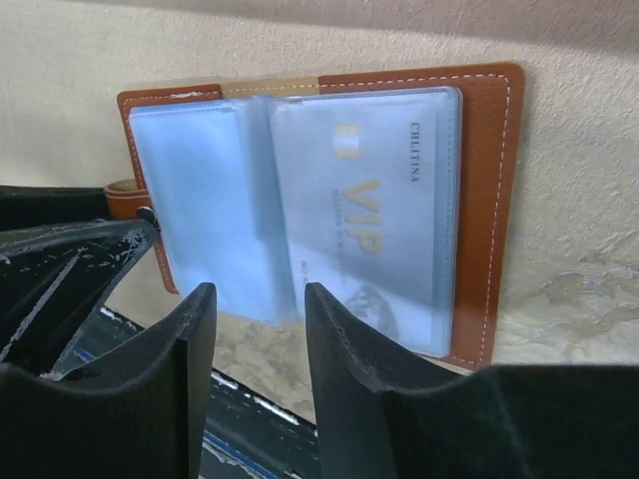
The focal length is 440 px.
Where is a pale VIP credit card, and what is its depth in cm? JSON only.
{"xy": [366, 145], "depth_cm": 13.5}
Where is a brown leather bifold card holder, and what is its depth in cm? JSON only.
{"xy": [490, 84], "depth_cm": 11.5}
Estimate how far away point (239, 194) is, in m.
0.169
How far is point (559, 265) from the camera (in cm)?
12.9
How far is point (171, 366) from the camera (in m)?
0.081
